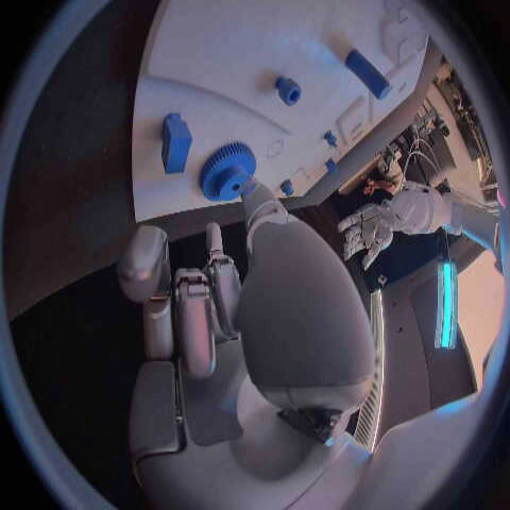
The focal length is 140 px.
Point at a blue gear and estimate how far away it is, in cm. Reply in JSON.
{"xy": [223, 175], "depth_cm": 12.4}
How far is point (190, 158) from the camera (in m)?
0.10
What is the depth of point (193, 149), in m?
0.10
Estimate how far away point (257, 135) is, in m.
0.12
